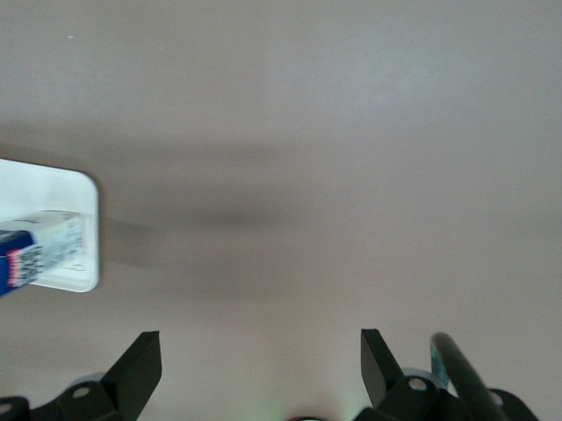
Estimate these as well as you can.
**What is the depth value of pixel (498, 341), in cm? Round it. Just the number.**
57

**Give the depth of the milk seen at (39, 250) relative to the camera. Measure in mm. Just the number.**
472

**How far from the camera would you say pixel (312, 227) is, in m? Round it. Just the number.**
0.54

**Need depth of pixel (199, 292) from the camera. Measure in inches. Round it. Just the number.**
23

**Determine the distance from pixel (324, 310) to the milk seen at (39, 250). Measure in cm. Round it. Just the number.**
44

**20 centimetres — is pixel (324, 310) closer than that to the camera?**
No

